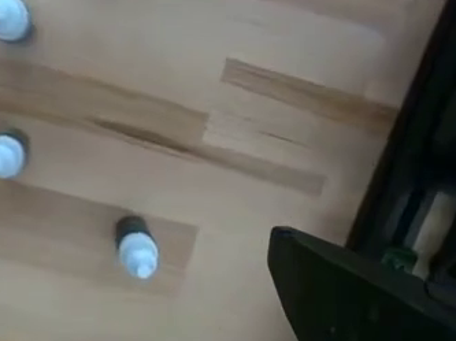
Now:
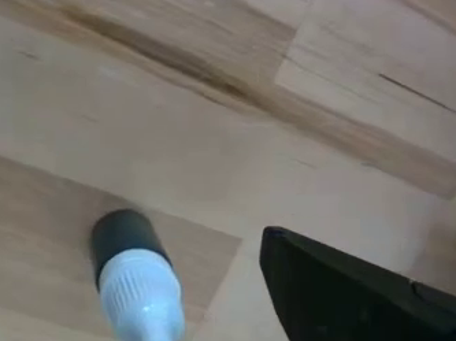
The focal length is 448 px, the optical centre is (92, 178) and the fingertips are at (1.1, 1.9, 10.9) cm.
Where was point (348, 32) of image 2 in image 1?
[237, 112]
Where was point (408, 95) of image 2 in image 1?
[278, 140]
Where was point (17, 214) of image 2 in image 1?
[73, 222]
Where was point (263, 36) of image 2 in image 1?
[192, 119]
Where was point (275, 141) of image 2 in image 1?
[208, 172]
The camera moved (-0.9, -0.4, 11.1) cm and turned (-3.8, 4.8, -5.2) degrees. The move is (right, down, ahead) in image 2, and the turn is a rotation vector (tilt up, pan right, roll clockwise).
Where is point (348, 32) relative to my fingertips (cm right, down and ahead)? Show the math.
Match in image 1: (237, 112)
Lens distortion: small
Corrected for the turn = (237, 112) rotated by (3.8, -4.8, 5.2) degrees = (205, 95)
Parallax in x = 205 − 348 = -143 px
Pixels from centre = 205 − 92 = 113 px
Depth = (focal length × move right − pixels from centre × move ahead) ÷ parallax = (448 × (-0.9) − 113 × 11.1) ÷ (-143) = (-403.2 − 1254.3) ÷ (-143) = -1657.5 ÷ (-143) = 11.6 cm
Right of the camera = (x − centre x) × depth ÷ focal length = (348 − 92) × 11.6 ÷ 448 = 6.6 cm
Down from the camera = (y − centre y) × depth ÷ focal length = (32 − 178) × 11.6 ÷ 448 = -3.8 cm
Offset = (right, down, depth) − fingertips = (6.6, -3.8, 11.6) − (1.1, 1.9, 10.9) = (5.5, -5.7, 0.7) cm
Between the fingers? no
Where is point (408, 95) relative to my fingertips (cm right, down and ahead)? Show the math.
Match in image 1: (278, 140)
Lens distortion: small
Corrected for the turn = (278, 140) rotated by (3.8, -4.8, 5.2) degrees = (240, 127)
Parallax in x = 240 − 408 = -168 px
Pixels from centre = 240 − 92 = 148 px
Depth = (focal length × move right − pixels from centre × move ahead) ÷ parallax = (448 × (-0.9) − 148 × 11.1) ÷ (-168) = (-403.2 − 1642.8) ÷ (-168) = -2046 ÷ (-168) = 12.2 cm
Right of the camera ≈ 8.8 cm
Down from the camera ≈ -2.3 cm
Offset = (right, down, depth) − fingertips = (8.8, -2.3, 12.2) − (1.1, 1.9, 10.9) = (7.7, -4.2, 1.3) cm
Between the fingers? no
